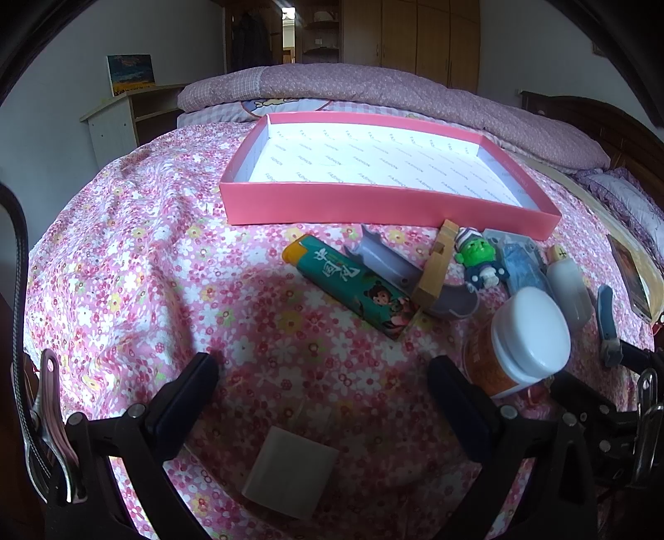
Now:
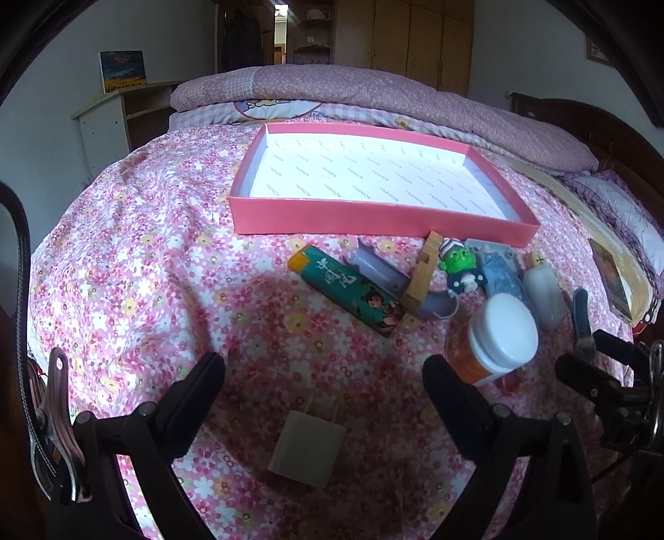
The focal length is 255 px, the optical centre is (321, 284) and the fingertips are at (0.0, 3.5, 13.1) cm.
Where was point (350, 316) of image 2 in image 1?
[351, 314]
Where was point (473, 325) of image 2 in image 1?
[497, 326]
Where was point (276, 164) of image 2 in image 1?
[278, 154]
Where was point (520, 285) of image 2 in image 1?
[545, 280]
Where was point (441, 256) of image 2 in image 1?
[457, 246]
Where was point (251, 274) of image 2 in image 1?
[242, 267]
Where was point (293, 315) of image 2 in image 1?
[286, 312]
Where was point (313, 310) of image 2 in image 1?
[309, 307]
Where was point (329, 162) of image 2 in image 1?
[334, 151]
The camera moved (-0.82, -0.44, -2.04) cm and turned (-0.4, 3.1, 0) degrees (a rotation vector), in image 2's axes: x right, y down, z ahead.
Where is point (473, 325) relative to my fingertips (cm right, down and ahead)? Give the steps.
In image 1: (497, 326)
Lens distortion: too large to triangulate
Depth by eye ≈ 11.3 cm
Right of the camera ≈ 7.8 cm
Down from the camera ≈ 2.1 cm
From the fingertips = (right, down, depth) - fingertips = (7.8, 2.1, 11.3) - (0.0, 3.5, 13.1) = (7.8, -1.4, -1.8) cm
Is that point where the fingertips would close? no
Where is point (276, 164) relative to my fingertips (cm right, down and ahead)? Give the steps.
In image 1: (278, 154)
Lens distortion: too large to triangulate
Depth by eye ≈ 24.5 cm
Right of the camera ≈ -4.7 cm
Down from the camera ≈ -12.7 cm
From the fingertips = (right, down, depth) - fingertips = (-4.7, -12.7, 24.5) - (0.0, 3.5, 13.1) = (-4.7, -16.2, 11.4) cm
Is that point where the fingertips would close? no
